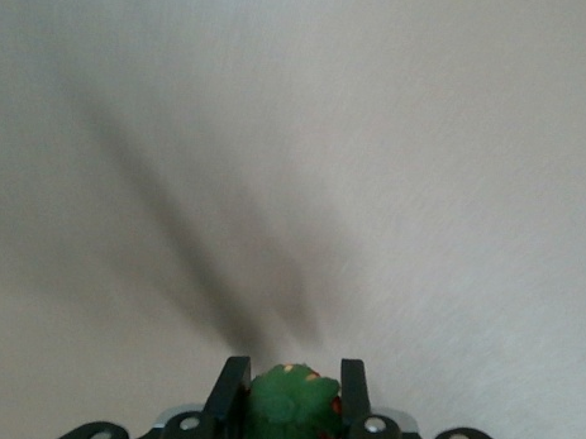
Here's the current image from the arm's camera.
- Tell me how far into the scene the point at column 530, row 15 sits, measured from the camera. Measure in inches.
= 6.7
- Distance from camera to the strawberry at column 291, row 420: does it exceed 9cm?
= Yes.
